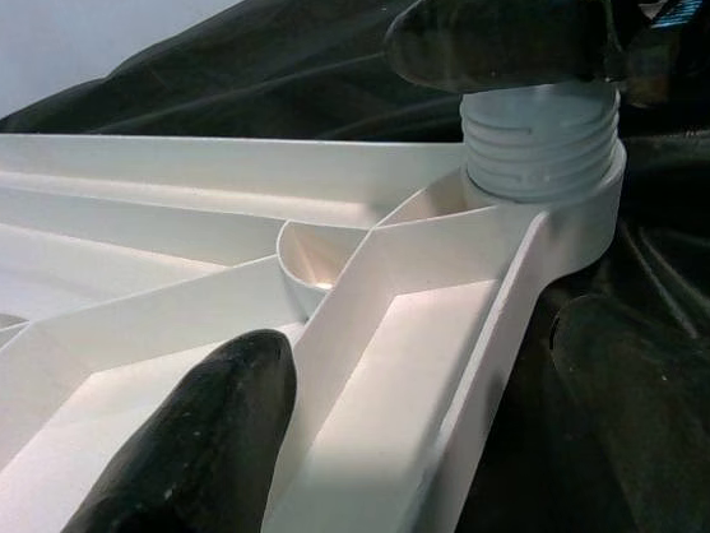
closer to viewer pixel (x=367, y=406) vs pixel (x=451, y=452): pixel (x=451, y=452)
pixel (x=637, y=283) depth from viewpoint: 15.3 centimetres
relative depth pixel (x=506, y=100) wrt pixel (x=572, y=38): 2.8 centimetres
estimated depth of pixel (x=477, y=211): 15.4 centimetres
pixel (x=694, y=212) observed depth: 16.3 centimetres
